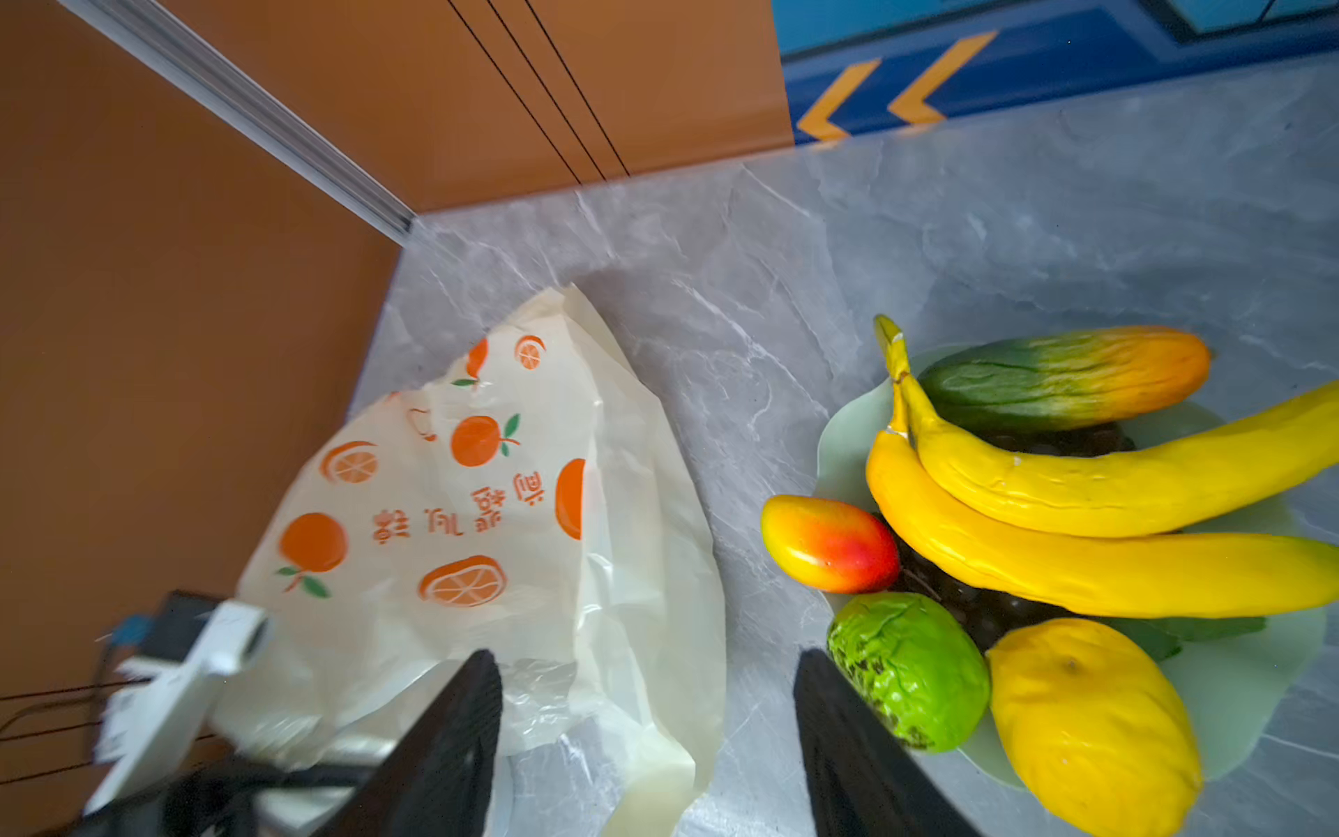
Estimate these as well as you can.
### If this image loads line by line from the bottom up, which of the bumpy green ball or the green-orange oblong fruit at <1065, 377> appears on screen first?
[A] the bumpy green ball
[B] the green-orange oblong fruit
A

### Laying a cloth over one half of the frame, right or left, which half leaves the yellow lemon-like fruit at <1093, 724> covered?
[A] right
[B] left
A

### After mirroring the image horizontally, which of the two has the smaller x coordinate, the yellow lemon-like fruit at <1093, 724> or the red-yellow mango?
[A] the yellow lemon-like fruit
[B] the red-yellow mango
A

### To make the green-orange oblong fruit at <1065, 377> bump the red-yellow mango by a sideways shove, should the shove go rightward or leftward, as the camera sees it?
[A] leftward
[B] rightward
A

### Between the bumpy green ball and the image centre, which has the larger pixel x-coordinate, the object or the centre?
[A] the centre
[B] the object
B

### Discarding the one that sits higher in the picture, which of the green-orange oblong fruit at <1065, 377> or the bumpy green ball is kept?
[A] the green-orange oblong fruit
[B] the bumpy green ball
B

